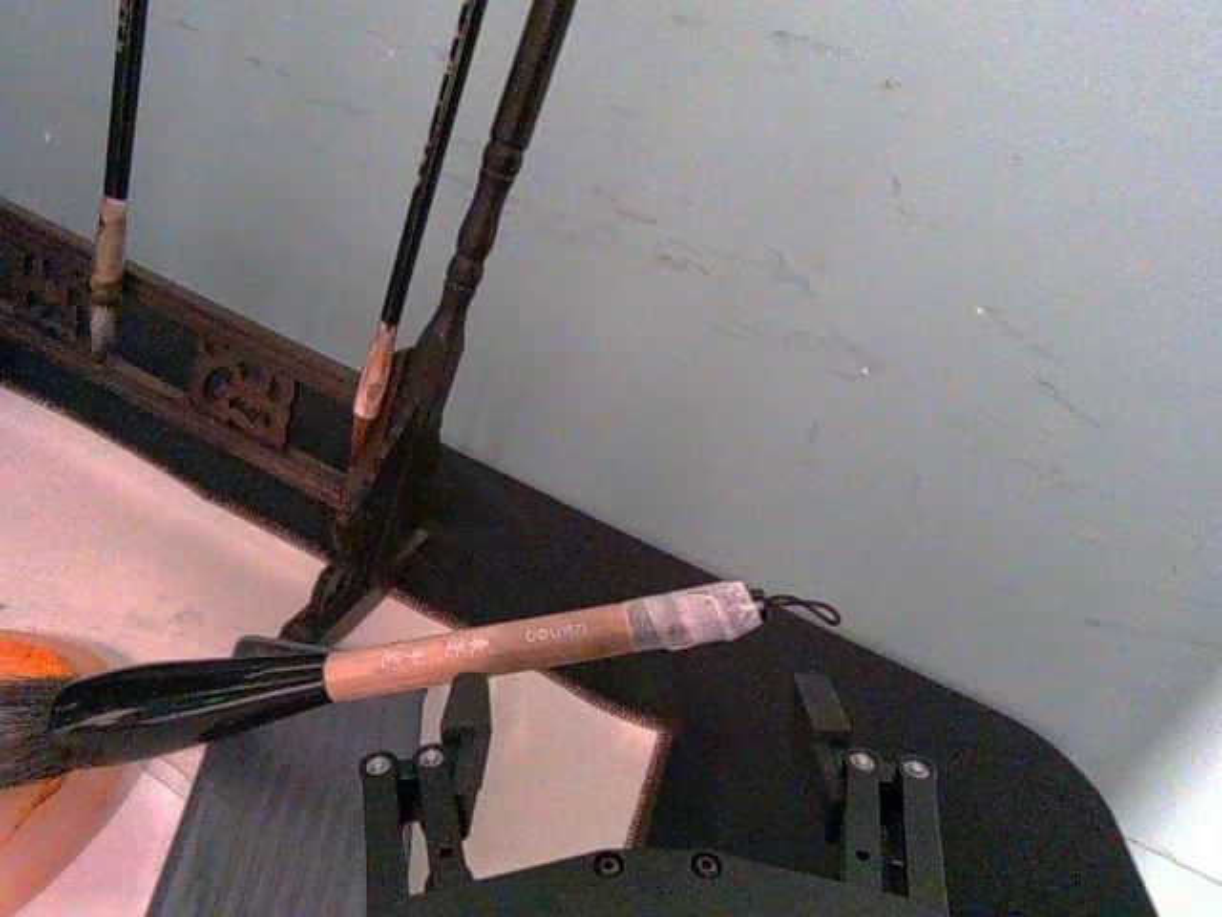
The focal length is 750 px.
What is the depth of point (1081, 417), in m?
0.39
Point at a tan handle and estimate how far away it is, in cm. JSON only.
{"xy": [711, 612], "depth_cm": 18.9}
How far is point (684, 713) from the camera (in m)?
0.35
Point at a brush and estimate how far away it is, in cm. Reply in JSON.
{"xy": [142, 711], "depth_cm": 19.5}
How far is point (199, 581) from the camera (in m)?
0.32
